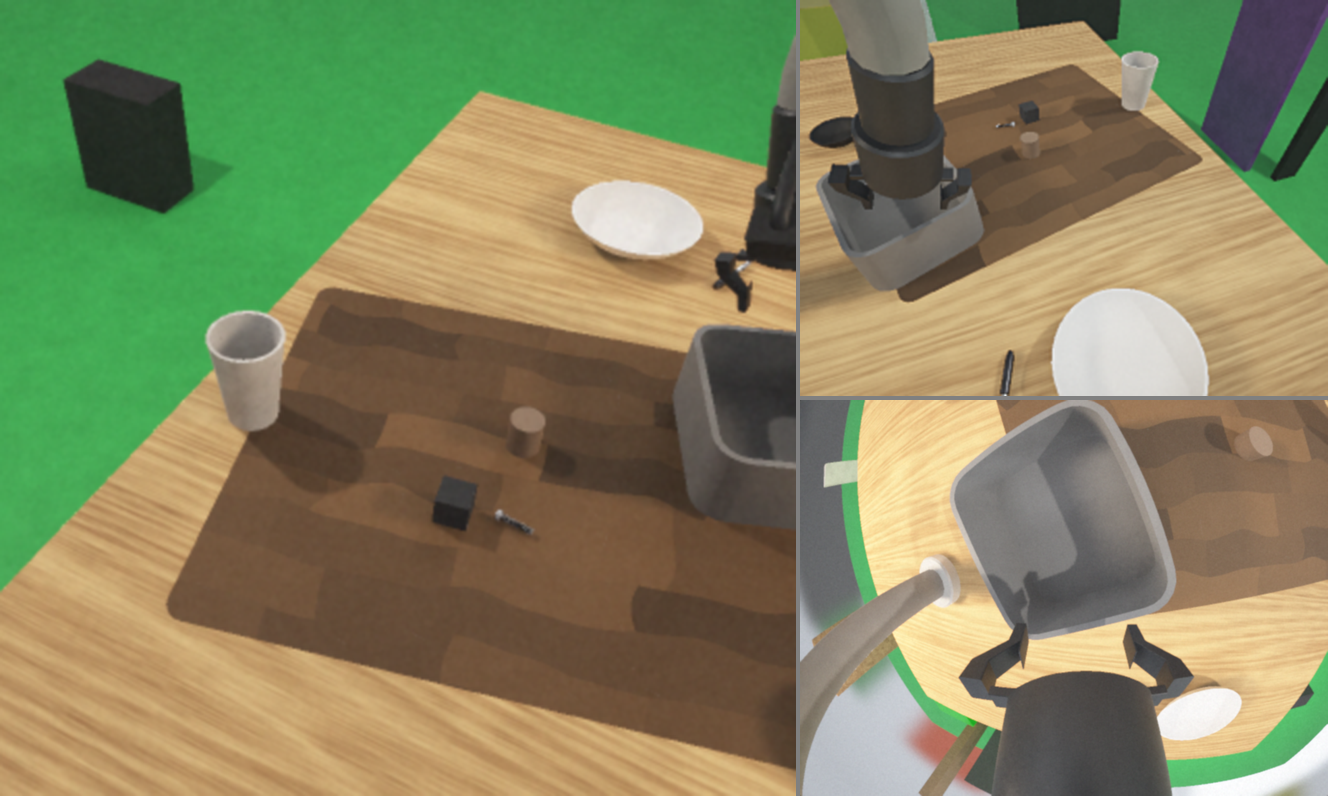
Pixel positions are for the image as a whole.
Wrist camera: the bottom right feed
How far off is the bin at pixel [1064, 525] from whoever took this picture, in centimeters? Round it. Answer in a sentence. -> The distance between the lens and the bin at pixel [1064, 525] is 21 centimeters.
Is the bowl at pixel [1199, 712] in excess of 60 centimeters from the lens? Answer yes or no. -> no
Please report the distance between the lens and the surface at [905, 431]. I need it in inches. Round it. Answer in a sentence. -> The distance between the lens and the surface at [905, 431] is 8 inches.
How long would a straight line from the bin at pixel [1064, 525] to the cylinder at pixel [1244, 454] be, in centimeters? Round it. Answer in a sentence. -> The distance separating the bin at pixel [1064, 525] and the cylinder at pixel [1244, 454] is roughly 22 centimeters.
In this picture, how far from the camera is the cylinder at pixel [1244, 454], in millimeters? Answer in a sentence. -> The cylinder at pixel [1244, 454] is at a depth of 114 millimeters.
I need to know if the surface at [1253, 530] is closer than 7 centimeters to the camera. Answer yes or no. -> no
